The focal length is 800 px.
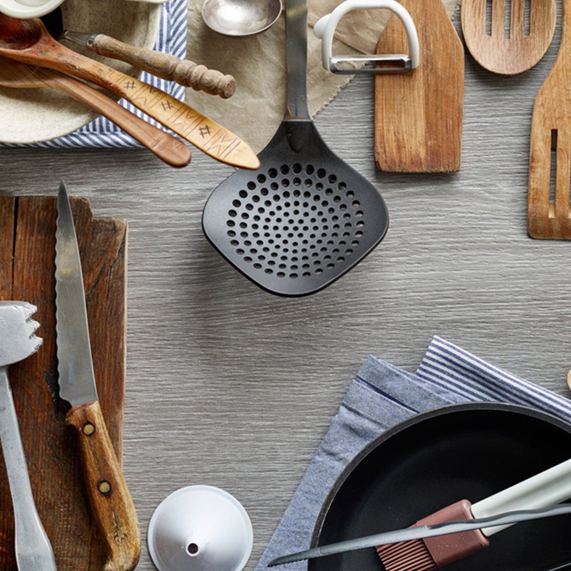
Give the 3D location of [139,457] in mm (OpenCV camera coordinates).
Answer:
(-120, 141, 656)

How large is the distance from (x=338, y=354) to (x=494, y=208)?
6.9 inches

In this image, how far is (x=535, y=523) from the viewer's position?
0.62 metres

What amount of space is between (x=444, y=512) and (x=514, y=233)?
0.23 m

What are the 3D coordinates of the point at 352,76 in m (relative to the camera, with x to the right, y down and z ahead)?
(0.05, -0.17, 0.65)

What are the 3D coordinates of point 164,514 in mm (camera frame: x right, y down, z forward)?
(-95, 181, 632)

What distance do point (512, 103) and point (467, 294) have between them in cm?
16

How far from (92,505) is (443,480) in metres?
0.27

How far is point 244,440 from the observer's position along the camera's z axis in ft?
2.15

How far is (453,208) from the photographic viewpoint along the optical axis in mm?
656

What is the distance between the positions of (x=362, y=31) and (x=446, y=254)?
0.63ft

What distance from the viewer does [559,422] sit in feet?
1.90

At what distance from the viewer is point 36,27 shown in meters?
0.57

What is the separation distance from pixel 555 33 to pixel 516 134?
0.09 m

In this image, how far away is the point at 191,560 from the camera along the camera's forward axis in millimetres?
611

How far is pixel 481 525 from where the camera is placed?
0.49 m

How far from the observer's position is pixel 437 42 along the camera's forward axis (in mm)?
639

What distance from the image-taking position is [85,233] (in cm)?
63
